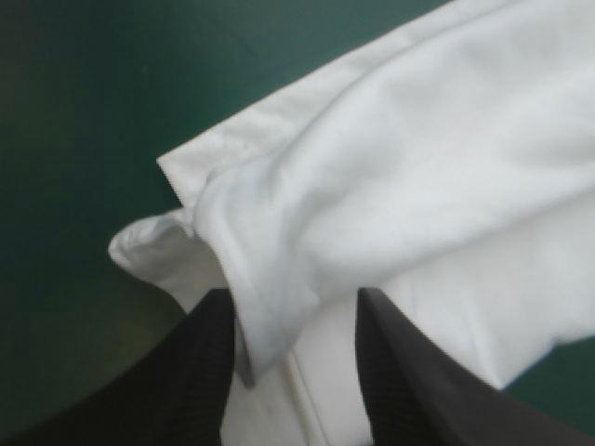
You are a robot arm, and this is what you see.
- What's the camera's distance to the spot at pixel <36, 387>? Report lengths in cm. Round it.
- 19 cm
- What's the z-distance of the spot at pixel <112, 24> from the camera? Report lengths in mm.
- 196 mm
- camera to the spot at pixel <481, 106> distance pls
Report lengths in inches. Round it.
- 8 in
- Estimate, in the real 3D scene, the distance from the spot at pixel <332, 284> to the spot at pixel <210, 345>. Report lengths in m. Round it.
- 0.10 m
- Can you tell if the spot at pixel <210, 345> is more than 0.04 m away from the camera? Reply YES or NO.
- YES
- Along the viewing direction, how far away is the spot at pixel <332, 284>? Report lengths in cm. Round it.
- 18 cm
